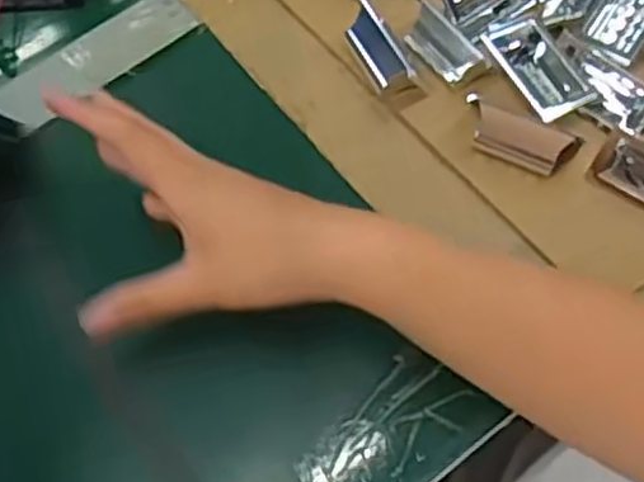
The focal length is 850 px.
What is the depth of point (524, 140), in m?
0.459
